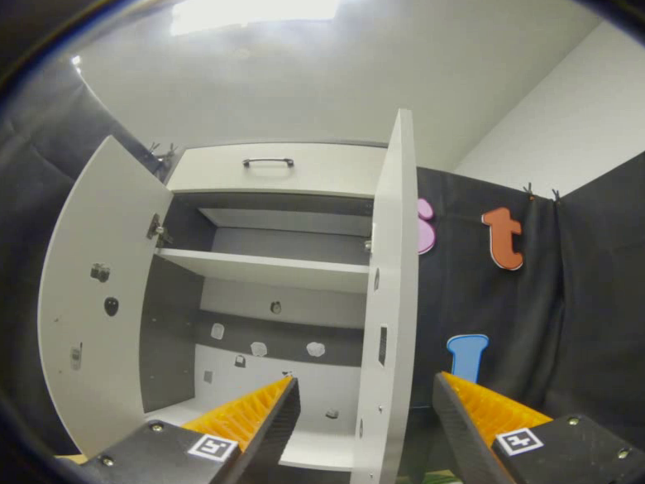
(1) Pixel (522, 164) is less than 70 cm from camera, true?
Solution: no
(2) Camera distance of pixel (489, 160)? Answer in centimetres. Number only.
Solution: 124.7
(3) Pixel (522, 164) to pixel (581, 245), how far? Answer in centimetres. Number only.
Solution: 64.6
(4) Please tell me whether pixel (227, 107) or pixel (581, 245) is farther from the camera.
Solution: pixel (227, 107)
